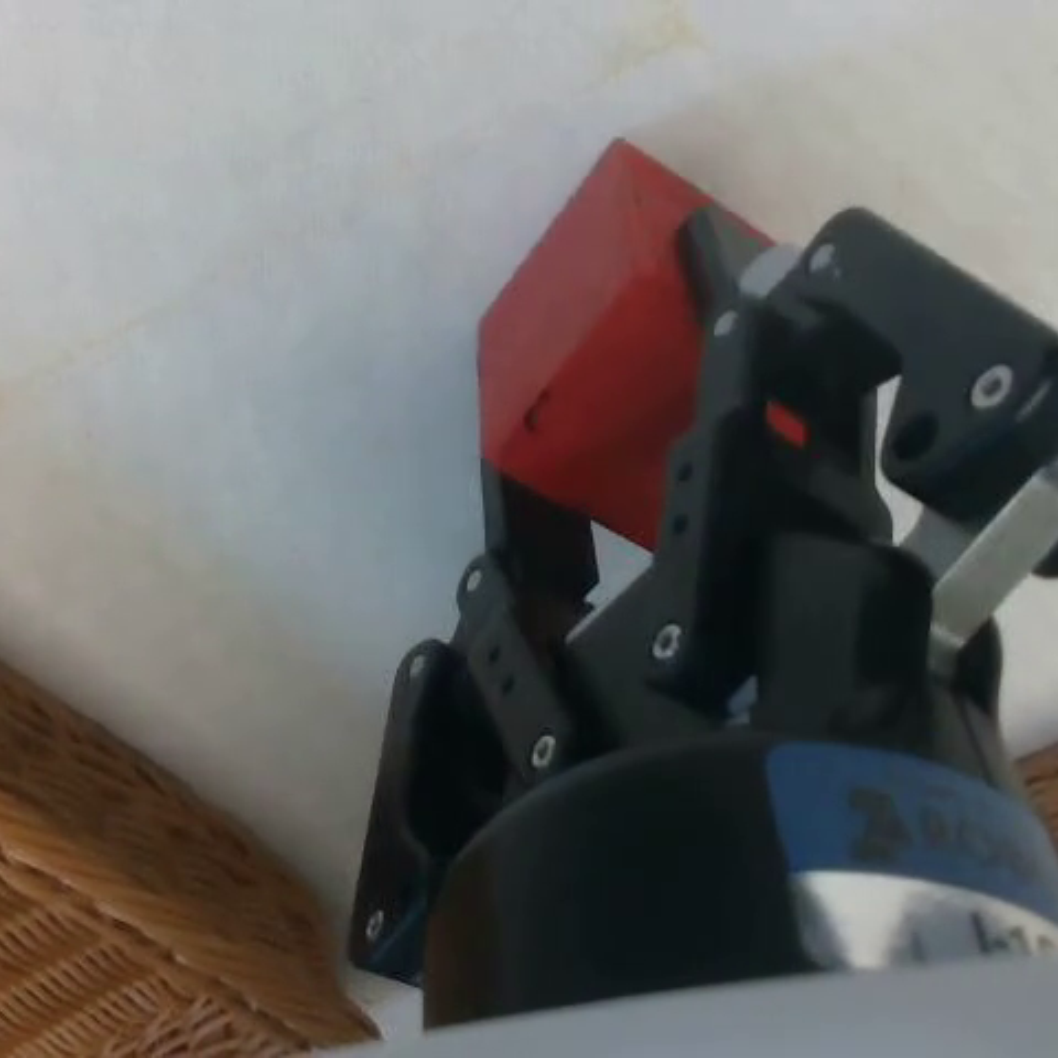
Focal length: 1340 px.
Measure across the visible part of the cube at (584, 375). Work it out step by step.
Actual size ≈ 6.8 cm
Opposite edges: (549, 498), (649, 157)
Apparent size = √((649 − 549)² + (498 − 157)²) = 355 px
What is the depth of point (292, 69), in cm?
25.0
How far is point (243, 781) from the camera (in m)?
0.38
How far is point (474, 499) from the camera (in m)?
0.32
